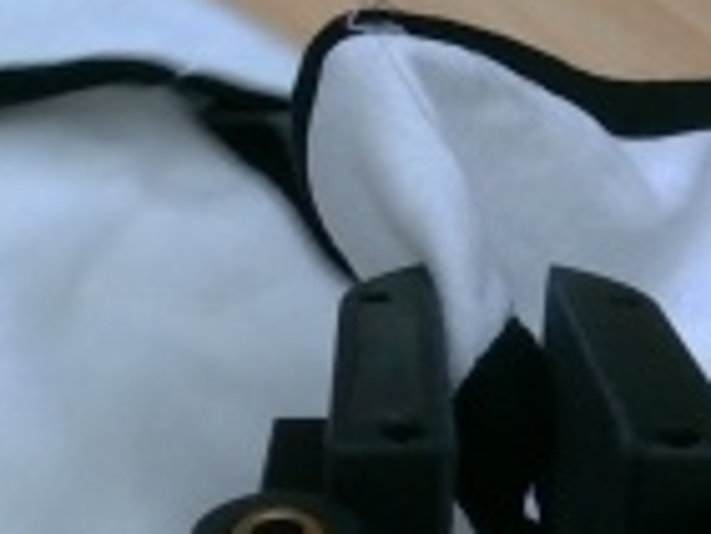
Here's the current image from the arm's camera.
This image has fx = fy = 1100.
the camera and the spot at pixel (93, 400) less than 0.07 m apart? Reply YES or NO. NO
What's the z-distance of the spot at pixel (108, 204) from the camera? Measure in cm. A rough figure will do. 16 cm
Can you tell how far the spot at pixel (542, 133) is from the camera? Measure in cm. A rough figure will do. 12 cm
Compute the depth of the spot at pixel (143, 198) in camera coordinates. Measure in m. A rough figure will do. 0.17 m
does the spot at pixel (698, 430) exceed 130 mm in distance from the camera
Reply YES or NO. NO
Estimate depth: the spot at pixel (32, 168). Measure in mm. 165 mm
